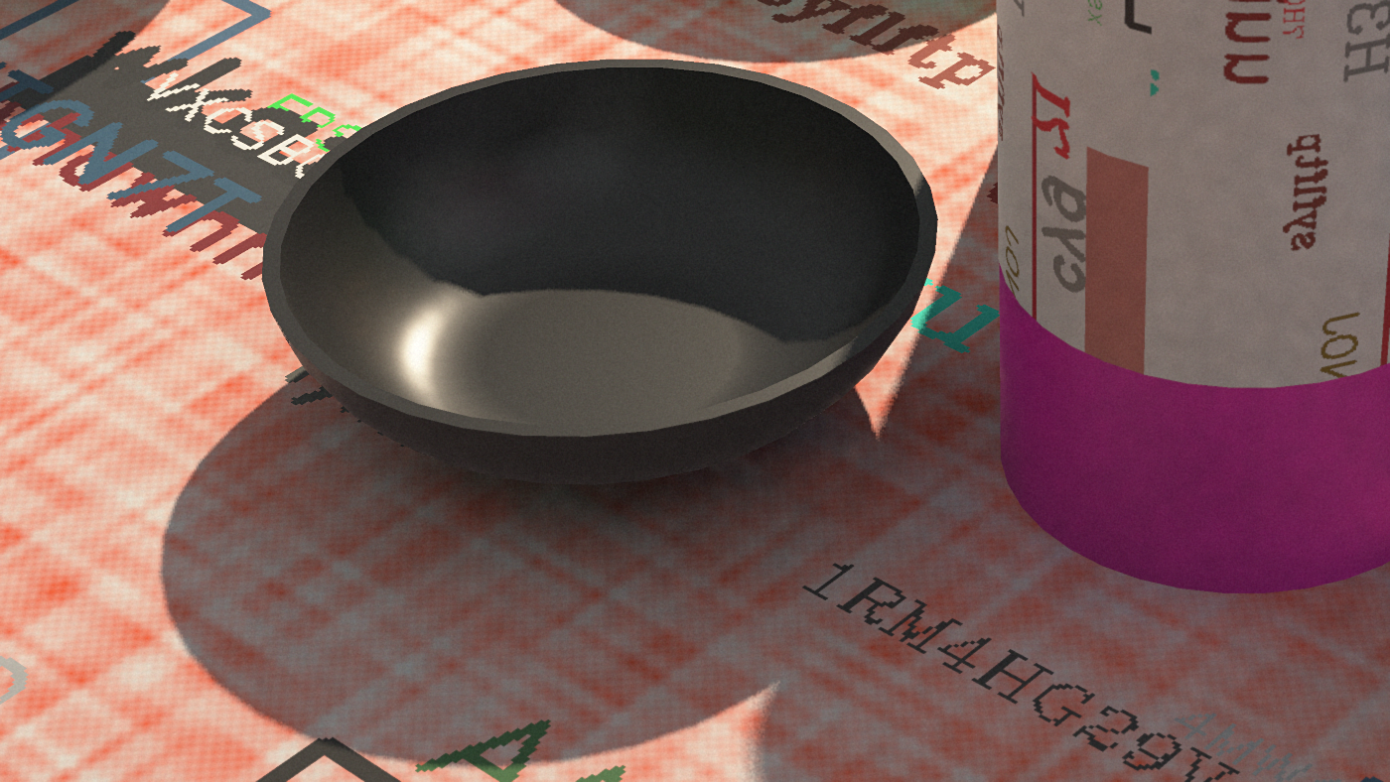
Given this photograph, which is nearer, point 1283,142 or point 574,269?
point 1283,142

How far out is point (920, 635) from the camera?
1.780 feet

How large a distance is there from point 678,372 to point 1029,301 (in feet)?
0.258

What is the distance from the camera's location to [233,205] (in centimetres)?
65.4

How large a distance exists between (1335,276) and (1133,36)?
0.050 m

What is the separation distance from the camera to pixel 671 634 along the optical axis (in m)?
0.546

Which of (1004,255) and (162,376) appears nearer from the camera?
(1004,255)

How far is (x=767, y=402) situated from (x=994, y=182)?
0.116 m

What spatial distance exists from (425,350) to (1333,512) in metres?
0.161

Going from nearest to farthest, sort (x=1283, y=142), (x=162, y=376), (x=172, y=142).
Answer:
(x=1283, y=142), (x=162, y=376), (x=172, y=142)

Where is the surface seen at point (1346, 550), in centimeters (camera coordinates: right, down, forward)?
(10.1, 2.5, 54.4)

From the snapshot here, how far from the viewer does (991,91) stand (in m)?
0.671

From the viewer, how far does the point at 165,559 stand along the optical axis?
1.866 ft

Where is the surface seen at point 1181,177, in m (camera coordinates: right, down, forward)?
(0.070, -0.031, 0.503)

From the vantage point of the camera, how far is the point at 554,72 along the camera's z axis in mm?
629

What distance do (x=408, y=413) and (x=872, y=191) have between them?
103 millimetres

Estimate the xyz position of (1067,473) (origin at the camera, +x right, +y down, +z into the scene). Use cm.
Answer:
(5.9, 1.3, 54.9)

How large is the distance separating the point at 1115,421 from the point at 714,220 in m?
0.114

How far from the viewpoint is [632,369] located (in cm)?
59.7

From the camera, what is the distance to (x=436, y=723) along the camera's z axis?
53.2cm

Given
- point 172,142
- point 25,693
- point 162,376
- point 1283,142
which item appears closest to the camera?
point 1283,142

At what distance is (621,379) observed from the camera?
0.595 metres

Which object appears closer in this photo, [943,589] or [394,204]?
[943,589]
